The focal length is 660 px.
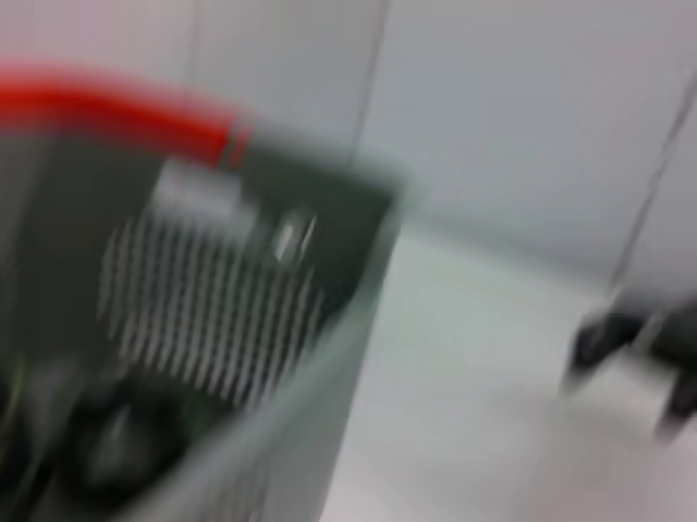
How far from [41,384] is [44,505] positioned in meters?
0.11

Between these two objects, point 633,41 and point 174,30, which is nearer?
point 174,30

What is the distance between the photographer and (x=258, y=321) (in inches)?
16.65

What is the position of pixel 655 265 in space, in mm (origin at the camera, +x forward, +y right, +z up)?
(874, 409, 0)

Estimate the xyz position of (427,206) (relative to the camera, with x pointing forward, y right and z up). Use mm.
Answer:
(941, 122, 85)

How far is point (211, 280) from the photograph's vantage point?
42.7cm

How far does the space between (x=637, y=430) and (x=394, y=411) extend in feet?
0.66

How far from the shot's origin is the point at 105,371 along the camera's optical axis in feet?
1.55

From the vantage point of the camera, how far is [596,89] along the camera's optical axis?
830 mm

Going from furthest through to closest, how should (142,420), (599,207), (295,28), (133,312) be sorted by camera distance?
(599,207), (295,28), (133,312), (142,420)

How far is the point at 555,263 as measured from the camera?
0.90 m

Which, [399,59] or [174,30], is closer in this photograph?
[174,30]

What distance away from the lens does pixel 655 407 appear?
0.57 metres

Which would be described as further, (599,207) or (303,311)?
(599,207)

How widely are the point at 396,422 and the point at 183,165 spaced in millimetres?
236

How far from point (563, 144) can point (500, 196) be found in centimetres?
10.4

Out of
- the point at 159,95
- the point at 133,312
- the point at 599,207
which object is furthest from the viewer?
the point at 599,207

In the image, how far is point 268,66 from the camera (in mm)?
674

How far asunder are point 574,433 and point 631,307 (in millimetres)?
154

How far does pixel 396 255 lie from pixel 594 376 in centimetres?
26.4

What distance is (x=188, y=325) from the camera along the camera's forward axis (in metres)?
0.44

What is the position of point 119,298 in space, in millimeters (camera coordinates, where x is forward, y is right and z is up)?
(453, -151, -22)

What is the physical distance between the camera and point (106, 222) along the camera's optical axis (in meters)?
0.44
